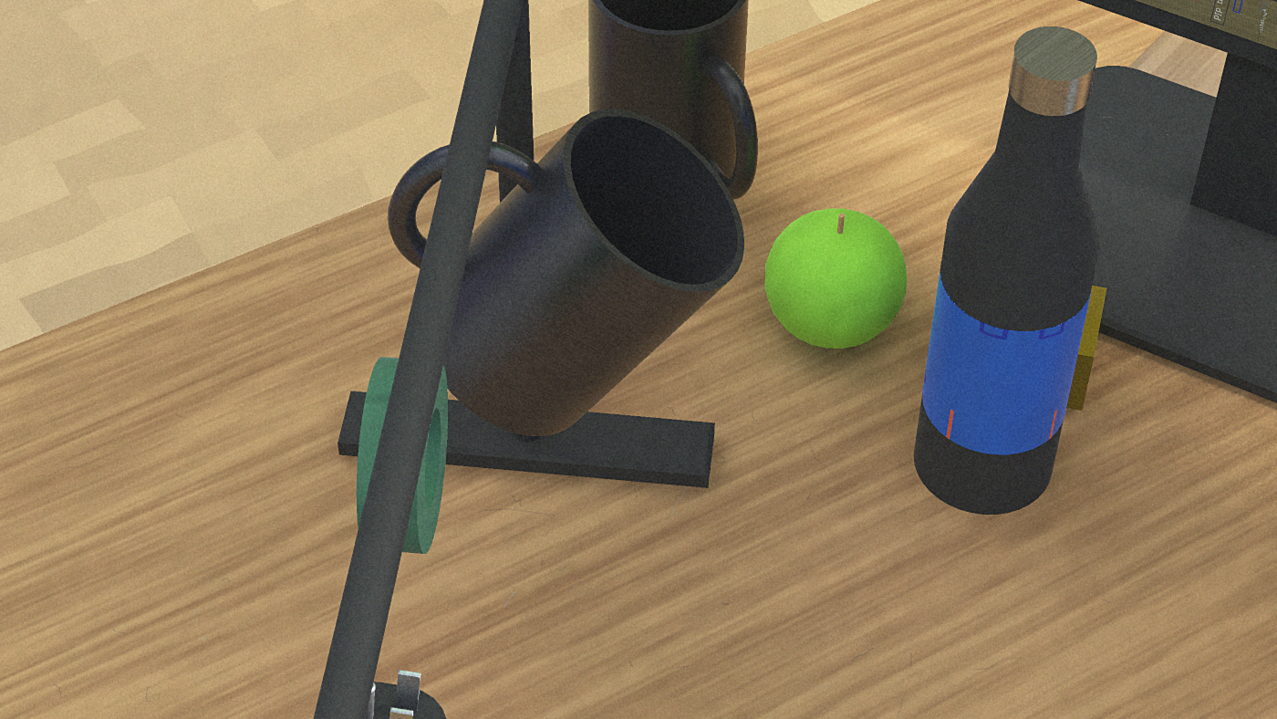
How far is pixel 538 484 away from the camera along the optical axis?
103.4 cm

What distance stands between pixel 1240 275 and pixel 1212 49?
170mm

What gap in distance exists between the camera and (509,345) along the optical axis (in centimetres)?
84.4

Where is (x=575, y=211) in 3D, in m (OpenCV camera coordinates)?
(-0.021, -0.050, 0.807)

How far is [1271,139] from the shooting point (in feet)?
3.56

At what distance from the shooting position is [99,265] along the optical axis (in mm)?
2226

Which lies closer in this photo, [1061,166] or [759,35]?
[1061,166]

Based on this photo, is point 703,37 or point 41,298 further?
point 41,298

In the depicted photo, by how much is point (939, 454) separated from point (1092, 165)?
21.3 cm

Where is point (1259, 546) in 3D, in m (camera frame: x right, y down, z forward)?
(0.261, 0.078, 1.014)

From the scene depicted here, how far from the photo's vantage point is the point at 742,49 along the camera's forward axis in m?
1.10

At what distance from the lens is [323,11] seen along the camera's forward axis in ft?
8.11

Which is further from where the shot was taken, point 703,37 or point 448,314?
point 703,37

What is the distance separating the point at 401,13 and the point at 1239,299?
150.5cm

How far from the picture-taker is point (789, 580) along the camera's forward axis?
3.281 ft

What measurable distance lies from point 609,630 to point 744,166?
0.23 metres

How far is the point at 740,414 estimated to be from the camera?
1.06 metres
